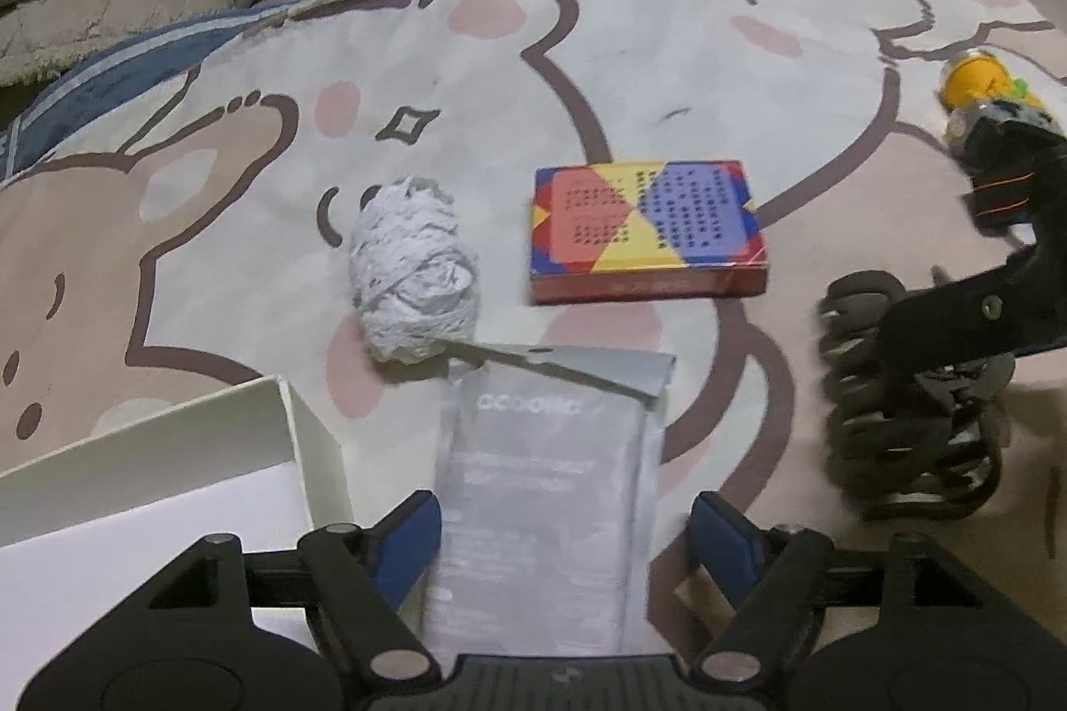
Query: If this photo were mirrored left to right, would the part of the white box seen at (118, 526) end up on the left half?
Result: no
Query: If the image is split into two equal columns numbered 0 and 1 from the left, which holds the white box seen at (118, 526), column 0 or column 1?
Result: column 0
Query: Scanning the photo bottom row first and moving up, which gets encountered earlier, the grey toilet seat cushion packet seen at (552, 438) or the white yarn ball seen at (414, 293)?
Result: the grey toilet seat cushion packet
